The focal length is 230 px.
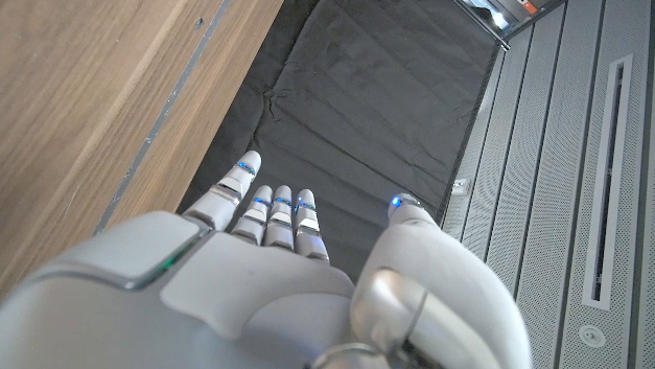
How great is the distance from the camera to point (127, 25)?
0.607 feet

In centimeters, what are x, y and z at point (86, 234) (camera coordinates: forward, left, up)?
(24.1, 25.6, -4.9)

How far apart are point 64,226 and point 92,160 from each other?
2.43 inches

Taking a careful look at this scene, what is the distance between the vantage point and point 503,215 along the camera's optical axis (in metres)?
1.501

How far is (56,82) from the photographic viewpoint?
150 millimetres

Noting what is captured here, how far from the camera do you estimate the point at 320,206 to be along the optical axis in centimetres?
75.5

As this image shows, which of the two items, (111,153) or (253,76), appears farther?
(253,76)

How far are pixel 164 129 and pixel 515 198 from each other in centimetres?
184.2

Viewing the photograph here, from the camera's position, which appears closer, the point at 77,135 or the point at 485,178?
the point at 77,135

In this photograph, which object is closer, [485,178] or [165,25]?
[165,25]

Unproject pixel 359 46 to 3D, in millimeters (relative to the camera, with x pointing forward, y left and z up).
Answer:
(828, -113, 447)

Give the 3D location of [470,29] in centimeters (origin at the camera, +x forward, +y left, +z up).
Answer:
(101.5, -61.1, 61.0)

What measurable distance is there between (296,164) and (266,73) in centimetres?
26.3

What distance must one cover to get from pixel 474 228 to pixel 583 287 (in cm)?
63.0

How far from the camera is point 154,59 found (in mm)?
231

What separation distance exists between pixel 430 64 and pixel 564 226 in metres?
1.046

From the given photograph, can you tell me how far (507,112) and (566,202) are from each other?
2.788 feet

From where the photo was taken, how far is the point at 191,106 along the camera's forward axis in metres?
0.359

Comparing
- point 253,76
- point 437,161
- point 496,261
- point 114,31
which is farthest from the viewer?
point 496,261

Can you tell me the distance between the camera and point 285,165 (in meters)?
0.712

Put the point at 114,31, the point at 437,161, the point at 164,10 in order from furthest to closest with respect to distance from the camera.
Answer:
the point at 437,161 > the point at 164,10 > the point at 114,31

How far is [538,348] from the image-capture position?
107.5 cm

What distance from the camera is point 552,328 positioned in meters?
1.066
